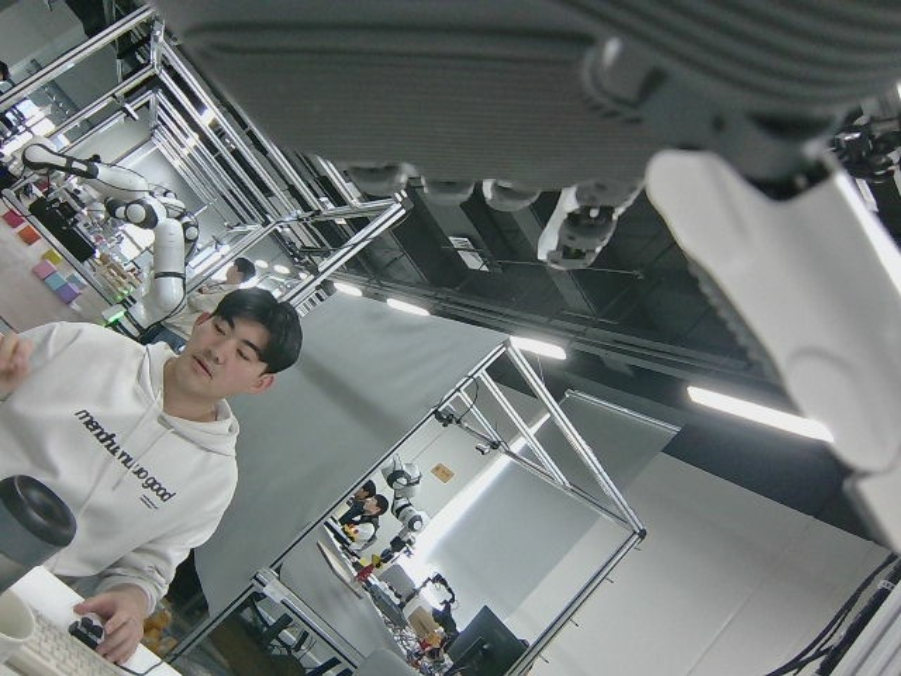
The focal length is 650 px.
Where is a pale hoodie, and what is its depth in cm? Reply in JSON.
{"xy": [145, 478], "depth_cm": 122.1}
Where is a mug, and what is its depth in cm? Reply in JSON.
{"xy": [17, 618], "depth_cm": 65.6}
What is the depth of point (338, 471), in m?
2.389
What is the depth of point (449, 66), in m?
0.080
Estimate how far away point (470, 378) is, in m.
2.417
